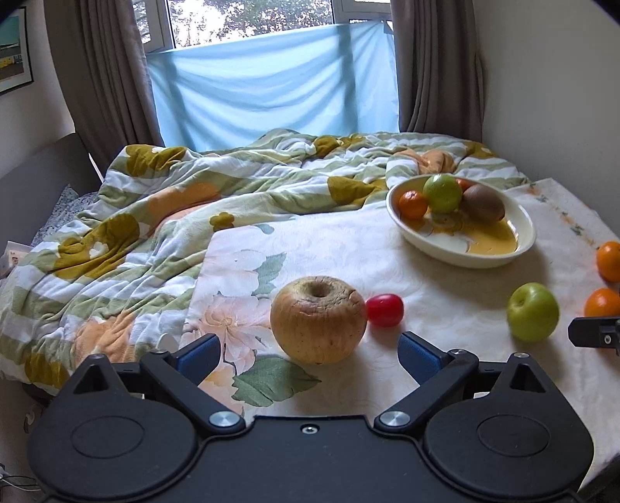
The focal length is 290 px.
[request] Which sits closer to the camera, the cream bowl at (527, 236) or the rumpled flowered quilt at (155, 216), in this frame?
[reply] Going with the cream bowl.
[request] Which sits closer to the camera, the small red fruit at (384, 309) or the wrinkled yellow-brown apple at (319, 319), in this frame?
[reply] Going with the wrinkled yellow-brown apple.
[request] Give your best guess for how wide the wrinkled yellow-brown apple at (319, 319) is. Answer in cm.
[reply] That'd be about 6.8 cm.
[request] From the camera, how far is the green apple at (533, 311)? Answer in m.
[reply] Estimated at 0.179 m.
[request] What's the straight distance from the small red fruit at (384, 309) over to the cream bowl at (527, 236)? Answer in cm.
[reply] About 21.2 cm, straight-line.
